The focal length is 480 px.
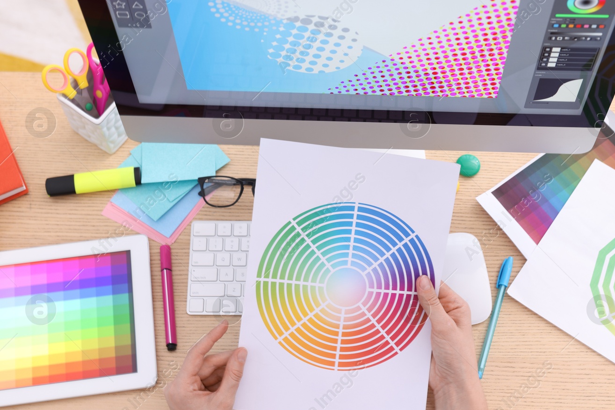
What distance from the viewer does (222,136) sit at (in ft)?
2.40

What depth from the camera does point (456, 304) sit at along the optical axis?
0.73 meters

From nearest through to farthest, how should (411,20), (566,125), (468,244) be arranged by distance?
(411,20) → (566,125) → (468,244)

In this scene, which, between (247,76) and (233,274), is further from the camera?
(233,274)

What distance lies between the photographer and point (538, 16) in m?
0.54

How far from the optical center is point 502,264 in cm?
78

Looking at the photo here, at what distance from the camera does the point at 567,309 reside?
29.7 inches

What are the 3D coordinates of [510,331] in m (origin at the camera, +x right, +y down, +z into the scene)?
(0.33, 0.20, 0.76)

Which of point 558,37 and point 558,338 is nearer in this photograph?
point 558,37

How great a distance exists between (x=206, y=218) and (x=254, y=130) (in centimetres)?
21

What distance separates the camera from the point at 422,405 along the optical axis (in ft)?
2.28

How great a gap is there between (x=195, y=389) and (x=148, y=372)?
0.09 metres

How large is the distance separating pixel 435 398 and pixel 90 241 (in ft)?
2.00

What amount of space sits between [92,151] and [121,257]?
0.72ft

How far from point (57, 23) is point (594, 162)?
1.87 m

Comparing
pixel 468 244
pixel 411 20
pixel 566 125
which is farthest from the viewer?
pixel 468 244

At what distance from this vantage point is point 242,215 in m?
0.84

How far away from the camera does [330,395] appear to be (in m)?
0.70

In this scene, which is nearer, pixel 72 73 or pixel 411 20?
pixel 411 20

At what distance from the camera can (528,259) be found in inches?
31.0

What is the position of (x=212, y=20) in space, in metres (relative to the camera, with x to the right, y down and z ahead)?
(-0.11, -0.21, 0.57)

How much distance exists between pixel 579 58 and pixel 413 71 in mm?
197

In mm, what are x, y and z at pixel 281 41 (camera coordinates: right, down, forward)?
(-31, -198, 590)
